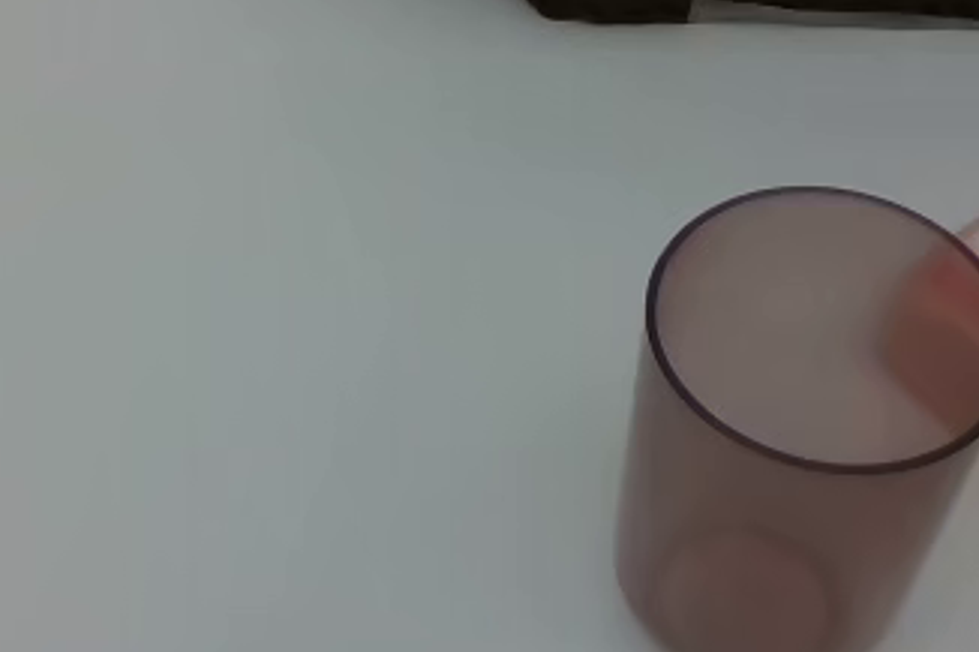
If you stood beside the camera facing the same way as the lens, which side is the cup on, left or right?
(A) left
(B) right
B

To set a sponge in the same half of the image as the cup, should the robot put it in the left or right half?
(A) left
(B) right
B

